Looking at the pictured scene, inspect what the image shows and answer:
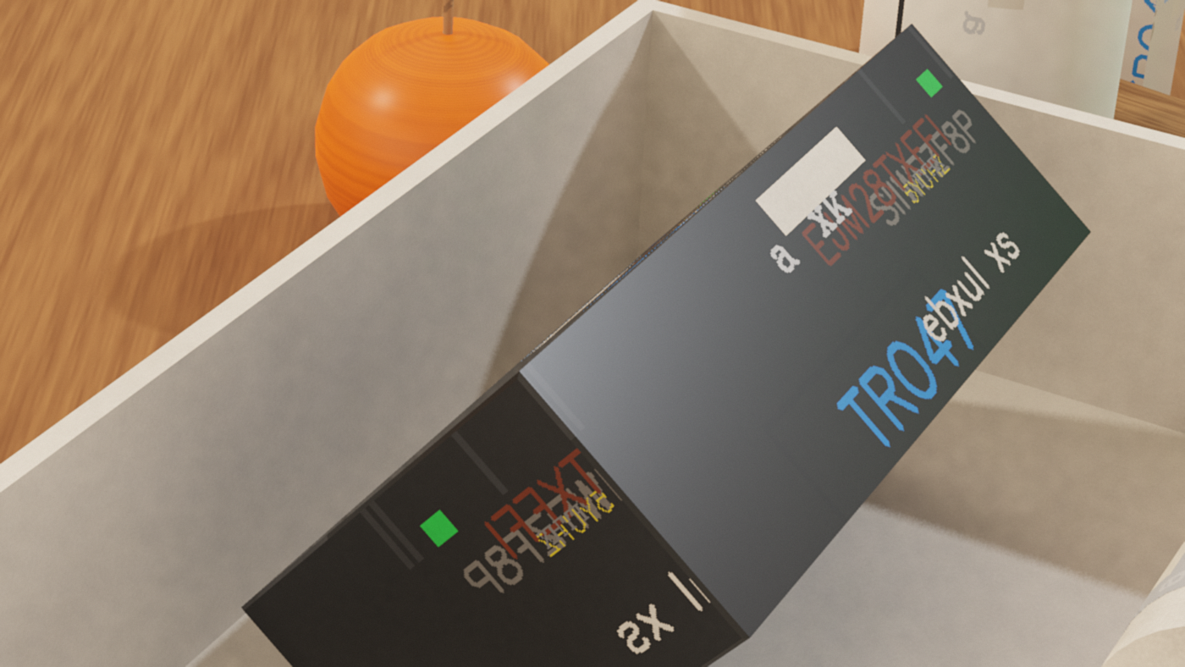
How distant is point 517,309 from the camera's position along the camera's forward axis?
65.4 centimetres

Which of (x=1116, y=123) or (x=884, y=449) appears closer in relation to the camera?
(x=884, y=449)

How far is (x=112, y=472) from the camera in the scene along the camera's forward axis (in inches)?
20.27

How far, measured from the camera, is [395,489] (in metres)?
0.483

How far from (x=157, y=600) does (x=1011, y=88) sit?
254 millimetres

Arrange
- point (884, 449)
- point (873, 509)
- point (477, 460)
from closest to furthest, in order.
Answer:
point (477, 460) → point (884, 449) → point (873, 509)

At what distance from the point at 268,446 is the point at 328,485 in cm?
3.2

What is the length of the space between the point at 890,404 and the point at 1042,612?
9.7cm

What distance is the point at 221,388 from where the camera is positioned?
54.2 cm

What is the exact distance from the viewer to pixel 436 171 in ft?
1.959

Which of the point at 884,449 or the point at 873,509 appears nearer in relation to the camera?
the point at 884,449

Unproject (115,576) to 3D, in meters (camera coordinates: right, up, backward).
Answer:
(-0.091, -0.046, -0.526)

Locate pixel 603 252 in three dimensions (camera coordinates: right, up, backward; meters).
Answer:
(0.003, 0.020, -0.690)

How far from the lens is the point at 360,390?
23.40 inches

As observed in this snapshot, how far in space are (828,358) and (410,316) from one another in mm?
126

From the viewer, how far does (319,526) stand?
0.595 metres

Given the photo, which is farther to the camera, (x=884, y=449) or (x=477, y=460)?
(x=884, y=449)

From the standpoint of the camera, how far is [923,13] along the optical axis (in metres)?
0.671

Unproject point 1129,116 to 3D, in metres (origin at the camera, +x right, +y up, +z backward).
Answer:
(0.146, 0.059, -0.749)

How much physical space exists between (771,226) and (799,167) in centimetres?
2.0

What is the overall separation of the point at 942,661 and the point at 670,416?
0.126 metres

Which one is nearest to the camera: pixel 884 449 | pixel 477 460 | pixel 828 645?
pixel 477 460

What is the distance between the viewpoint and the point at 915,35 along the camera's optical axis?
58.7 centimetres
